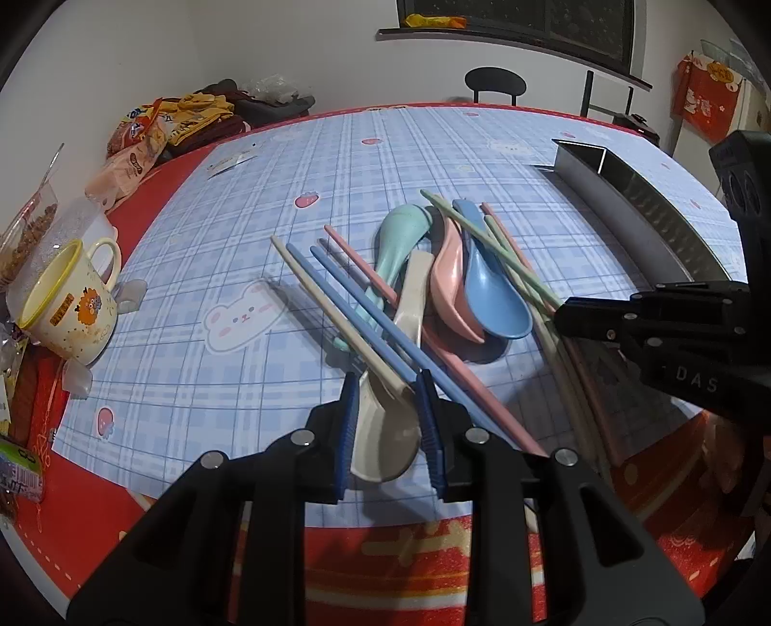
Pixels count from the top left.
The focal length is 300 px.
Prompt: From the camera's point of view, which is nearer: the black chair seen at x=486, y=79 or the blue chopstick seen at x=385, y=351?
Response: the blue chopstick

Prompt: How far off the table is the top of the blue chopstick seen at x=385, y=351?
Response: 2.6 cm

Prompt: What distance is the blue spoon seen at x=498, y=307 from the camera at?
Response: 15.9 cm

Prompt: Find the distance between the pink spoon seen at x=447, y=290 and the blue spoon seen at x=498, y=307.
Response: 3.1 cm

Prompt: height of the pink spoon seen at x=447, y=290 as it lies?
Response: 2.1 cm

